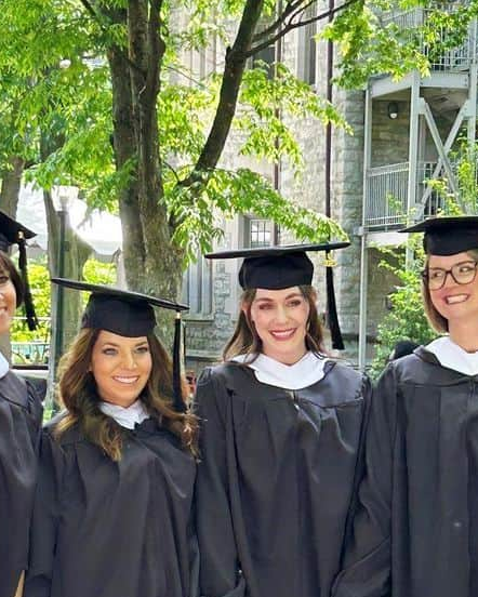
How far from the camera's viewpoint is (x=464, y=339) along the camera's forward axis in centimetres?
521

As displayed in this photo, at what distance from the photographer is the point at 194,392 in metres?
5.35

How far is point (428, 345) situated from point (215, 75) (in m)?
14.5

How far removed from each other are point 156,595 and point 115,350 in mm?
657

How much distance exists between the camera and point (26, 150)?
19.7 meters

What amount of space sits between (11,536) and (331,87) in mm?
26915

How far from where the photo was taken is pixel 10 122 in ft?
64.9

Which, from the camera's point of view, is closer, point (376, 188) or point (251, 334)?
point (251, 334)

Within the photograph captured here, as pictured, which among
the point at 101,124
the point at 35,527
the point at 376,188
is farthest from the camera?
the point at 376,188

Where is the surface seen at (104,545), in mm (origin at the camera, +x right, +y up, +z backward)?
(-347, -634, -4919)

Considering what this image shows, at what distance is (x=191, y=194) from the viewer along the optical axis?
17.3 metres

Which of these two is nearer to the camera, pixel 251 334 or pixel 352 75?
pixel 251 334

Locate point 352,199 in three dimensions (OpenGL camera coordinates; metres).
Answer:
(1.84, 1.60, -31.67)

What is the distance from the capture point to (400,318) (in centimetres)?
2615

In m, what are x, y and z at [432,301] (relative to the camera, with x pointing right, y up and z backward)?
(0.52, -0.01, -5.25)

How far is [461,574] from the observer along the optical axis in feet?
16.5

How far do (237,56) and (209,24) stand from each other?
10.1ft

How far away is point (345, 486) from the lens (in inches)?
200

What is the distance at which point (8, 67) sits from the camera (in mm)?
16810

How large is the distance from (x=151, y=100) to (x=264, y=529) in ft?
39.1

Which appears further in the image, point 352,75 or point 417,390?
point 352,75

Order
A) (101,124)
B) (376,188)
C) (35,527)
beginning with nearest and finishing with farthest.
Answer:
(35,527), (101,124), (376,188)

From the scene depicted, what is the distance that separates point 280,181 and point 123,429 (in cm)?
3071
